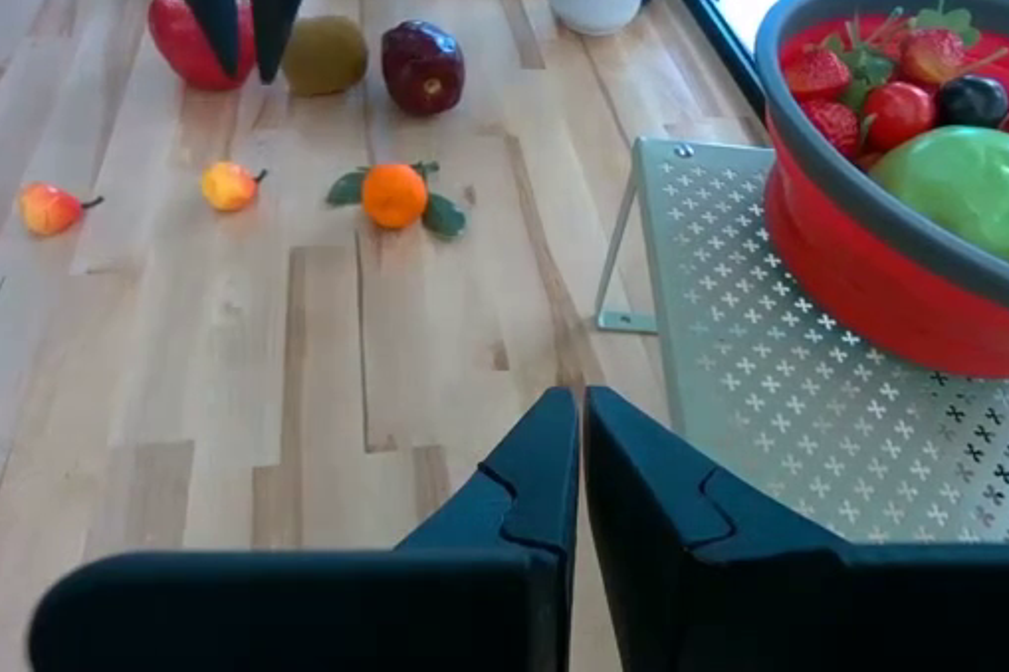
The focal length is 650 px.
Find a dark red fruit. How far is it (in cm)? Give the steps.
Location: (819, 76)
Endpoints: (803, 53), (831, 98)
Apparent span = √((831 − 803)² + (98 − 53)²) = 53 px
Actual span ≈ 2.3 cm
Distance from the camera = focal length × actual span / apparent span = 650 × 2.3 / 53 = 28.2 cm
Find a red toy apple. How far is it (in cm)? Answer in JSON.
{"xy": [181, 40], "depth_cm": 47.6}
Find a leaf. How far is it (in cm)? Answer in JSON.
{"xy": [445, 217], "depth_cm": 45.1}
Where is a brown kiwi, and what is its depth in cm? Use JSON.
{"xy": [326, 54], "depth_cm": 49.1}
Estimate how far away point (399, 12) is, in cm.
62.4
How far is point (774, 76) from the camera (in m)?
0.219
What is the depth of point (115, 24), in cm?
55.8
